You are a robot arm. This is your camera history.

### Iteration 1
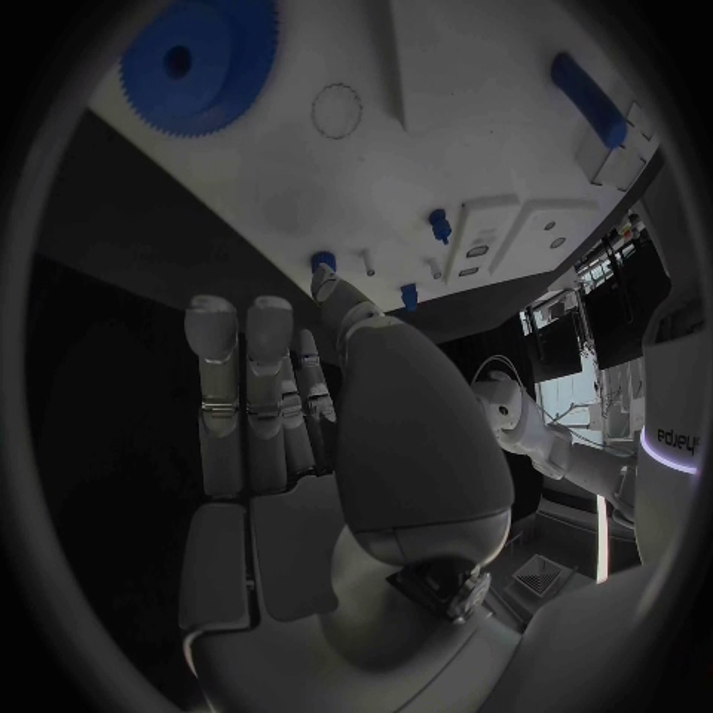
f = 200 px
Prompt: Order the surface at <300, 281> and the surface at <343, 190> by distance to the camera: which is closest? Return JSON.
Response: {"estimate": "surface at <343, 190>"}

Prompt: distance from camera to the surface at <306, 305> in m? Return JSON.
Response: {"estimate_m": 0.240}

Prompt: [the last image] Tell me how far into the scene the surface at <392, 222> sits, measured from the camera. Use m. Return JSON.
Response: {"estimate_m": 0.137}

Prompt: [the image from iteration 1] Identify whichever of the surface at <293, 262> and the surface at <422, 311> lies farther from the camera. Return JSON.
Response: {"estimate": "surface at <422, 311>"}


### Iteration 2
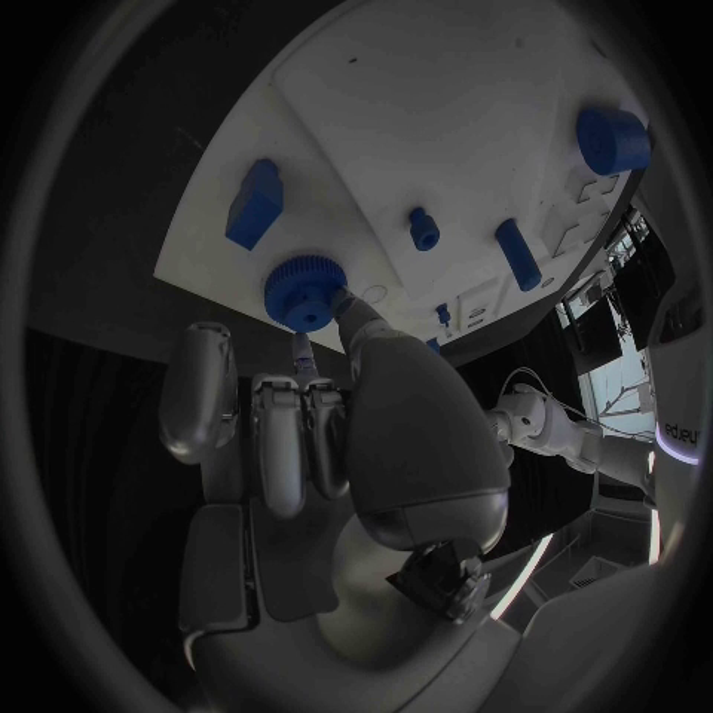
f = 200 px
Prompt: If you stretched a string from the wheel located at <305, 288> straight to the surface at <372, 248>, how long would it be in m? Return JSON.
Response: {"estimate_m": 0.048}

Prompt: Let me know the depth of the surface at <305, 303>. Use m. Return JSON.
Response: {"estimate_m": 0.119}

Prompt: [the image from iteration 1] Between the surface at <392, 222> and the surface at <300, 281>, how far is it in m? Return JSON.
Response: {"estimate_m": 0.099}


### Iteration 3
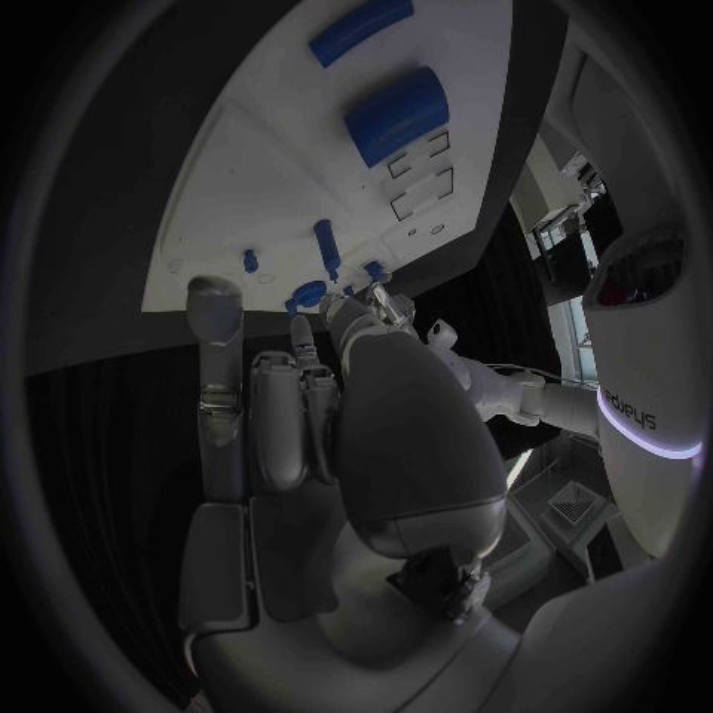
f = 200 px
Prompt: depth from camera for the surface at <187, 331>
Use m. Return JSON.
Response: {"estimate_m": 0.269}

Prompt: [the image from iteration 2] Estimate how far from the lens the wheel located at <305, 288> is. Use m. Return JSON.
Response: {"estimate_m": 0.118}

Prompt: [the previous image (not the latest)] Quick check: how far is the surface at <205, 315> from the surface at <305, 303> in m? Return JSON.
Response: {"estimate_m": 0.096}

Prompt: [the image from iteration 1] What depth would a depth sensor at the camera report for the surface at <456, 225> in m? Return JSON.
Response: {"estimate_m": 0.142}

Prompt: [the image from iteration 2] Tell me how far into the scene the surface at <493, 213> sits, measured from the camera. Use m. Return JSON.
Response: {"estimate_m": 0.090}

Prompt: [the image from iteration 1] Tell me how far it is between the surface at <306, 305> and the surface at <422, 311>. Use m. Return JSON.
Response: {"estimate_m": 0.200}

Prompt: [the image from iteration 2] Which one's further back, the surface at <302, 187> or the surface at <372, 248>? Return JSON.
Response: {"estimate": "surface at <372, 248>"}

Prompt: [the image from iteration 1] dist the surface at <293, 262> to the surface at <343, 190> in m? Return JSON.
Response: {"estimate_m": 0.072}

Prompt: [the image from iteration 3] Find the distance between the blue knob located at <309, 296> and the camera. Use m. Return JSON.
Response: {"estimate_m": 0.324}

